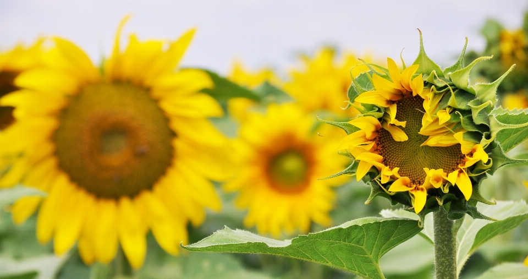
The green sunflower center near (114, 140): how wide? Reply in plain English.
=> Something like 120 millimeters.
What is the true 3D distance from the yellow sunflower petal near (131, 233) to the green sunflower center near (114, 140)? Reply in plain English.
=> roughly 100 millimeters
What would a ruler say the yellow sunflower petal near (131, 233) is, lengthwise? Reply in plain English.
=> close to 75 millimeters
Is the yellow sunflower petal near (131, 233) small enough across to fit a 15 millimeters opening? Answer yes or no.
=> no
